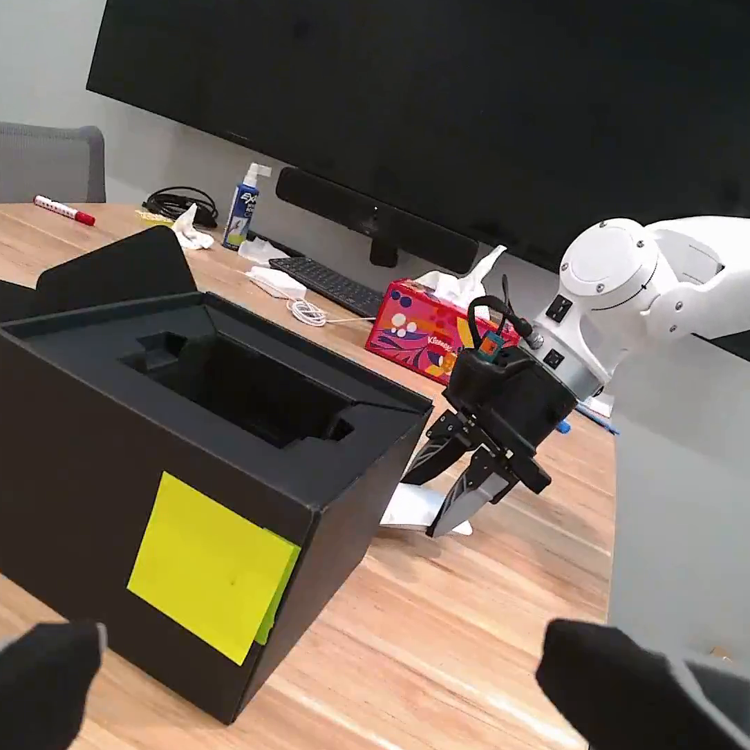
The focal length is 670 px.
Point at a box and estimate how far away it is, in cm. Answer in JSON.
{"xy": [183, 469], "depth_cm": 33.7}
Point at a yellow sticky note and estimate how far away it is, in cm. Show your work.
Position in the image: (213, 569)
Endpoints: (144, 535), (276, 609)
Size in pixels = √((276 - 144)² + (609 - 535)²) = 151 px
Physical size ≈ 8.3 cm
Distance from the camera = focal length × physical size / size in pixels = 670 × 8.3 / 151 = 36.8 cm
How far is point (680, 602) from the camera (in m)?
1.583
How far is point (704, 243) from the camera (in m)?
0.525
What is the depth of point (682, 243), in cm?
53.5
